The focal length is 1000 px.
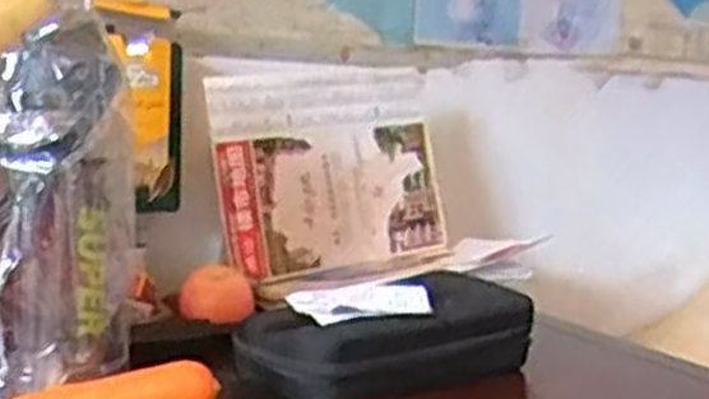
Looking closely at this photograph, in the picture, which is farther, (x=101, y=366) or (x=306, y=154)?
(x=306, y=154)

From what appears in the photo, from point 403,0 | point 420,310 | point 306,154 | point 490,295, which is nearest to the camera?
point 420,310

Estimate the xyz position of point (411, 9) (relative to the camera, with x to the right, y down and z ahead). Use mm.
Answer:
(73, -245, 1301)

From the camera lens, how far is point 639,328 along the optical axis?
1792mm

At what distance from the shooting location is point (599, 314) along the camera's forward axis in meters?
1.687

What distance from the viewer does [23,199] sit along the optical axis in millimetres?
724

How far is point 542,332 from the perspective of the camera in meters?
1.130

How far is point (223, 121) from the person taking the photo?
1.038 meters

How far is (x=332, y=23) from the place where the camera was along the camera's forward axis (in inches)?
48.67

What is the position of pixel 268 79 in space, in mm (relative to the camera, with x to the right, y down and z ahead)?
(-92, -128, 1070)

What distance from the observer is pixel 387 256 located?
112.2 cm

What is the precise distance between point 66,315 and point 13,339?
4.3 centimetres

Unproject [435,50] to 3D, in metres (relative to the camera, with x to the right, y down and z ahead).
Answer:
(0.107, -0.197, 1.332)

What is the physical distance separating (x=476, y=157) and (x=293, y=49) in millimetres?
394

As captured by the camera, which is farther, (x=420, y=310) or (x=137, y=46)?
(x=137, y=46)

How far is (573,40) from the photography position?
142.4 centimetres

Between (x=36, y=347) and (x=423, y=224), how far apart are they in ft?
1.790

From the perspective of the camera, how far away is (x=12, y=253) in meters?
0.726

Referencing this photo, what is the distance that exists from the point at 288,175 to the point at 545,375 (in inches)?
15.37

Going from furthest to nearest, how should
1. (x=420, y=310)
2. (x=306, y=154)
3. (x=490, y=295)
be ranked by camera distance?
1. (x=306, y=154)
2. (x=490, y=295)
3. (x=420, y=310)

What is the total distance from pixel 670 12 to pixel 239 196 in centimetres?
79.4

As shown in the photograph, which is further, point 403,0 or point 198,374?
point 403,0

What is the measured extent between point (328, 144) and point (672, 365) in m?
0.426
